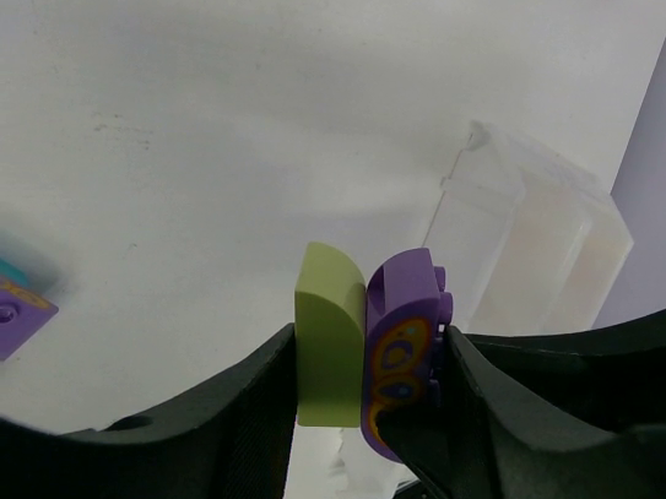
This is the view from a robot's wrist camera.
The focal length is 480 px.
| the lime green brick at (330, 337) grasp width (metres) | 0.02 |
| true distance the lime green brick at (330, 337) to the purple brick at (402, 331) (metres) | 0.02 |
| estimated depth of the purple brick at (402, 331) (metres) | 0.13 |
